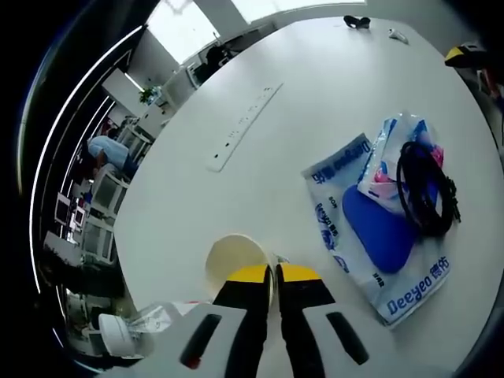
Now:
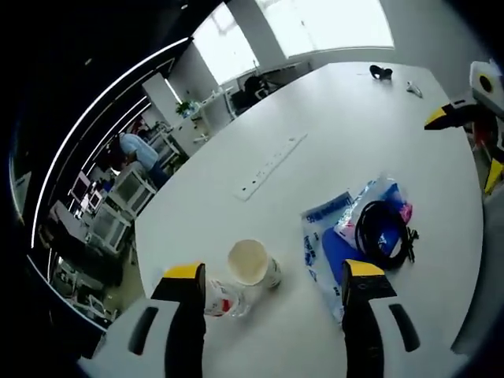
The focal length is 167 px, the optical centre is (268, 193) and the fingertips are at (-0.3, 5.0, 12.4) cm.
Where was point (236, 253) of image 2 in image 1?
[216, 257]
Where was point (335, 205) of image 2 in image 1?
[352, 154]
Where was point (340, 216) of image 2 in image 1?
[364, 168]
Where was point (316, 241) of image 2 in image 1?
[335, 209]
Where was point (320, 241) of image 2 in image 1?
[339, 209]
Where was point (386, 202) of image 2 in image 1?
[419, 144]
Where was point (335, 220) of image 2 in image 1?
[357, 174]
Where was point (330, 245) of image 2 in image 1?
[356, 212]
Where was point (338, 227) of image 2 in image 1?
[364, 185]
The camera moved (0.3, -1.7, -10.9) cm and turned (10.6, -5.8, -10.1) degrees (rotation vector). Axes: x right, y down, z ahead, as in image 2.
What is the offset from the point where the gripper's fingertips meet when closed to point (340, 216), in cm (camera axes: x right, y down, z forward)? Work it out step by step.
Same point in image 1: (364, 168)
Lens distortion: large, but it has little effect on this depth
With the camera's turn undone = (364, 168) rotated by (-10.6, 5.8, 10.1) degrees = (388, 218)
Shift in x = 388 - 340 = 48 px
Pixels from centre = 388 - 268 = 120 px
Depth = (focal length * move right - pixels from centre * move ahead) / shift = (167 * 0.3 - 120 * (-10.9)) / 48 = (50.1 - (-1308)) / 48 = 1358.1 / 48 = 28.3 cm
Right of the camera ≈ 13.3 cm
Down from the camera ≈ 4.2 cm
From the fingertips = (right, down, depth) - fingertips = (13.3, 4.2, 28.3) - (-0.3, 5.0, 12.4) = (13.6, -0.8, 15.9) cm
Between the fingers? no
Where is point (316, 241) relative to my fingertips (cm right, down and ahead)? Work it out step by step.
Same point in image 1: (335, 209)
Lens distortion: small
With the camera's turn undone = (335, 209) rotated by (-10.6, 5.8, 10.1) degrees = (352, 257)
Shift in x = 352 - 316 = 36 px
Pixels from centre = 352 - 268 = 84 px
Depth = (focal length * move right - pixels from centre * move ahead) / shift = (167 * 0.3 - 84 * (-10.9)) / 36 = (50.1 - (-915.6)) / 36 = 965.7 / 36 = 26.8 cm
Right of the camera ≈ 8.3 cm
Down from the camera ≈ 8.1 cm
From the fingertips = (right, down, depth) - fingertips = (8.3, 8.1, 26.8) - (-0.3, 5.0, 12.4) = (8.6, 3.1, 14.4) cm
Between the fingers? no
